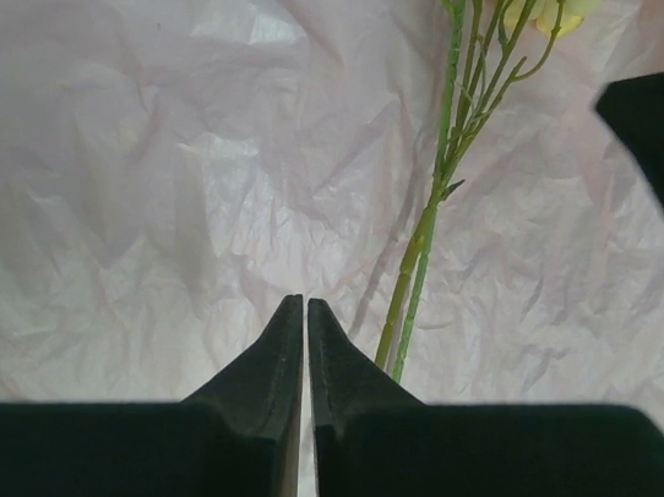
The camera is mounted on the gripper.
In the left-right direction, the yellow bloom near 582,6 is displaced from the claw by 15.1 centimeters right.
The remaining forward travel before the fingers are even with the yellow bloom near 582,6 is 20.9 centimeters.
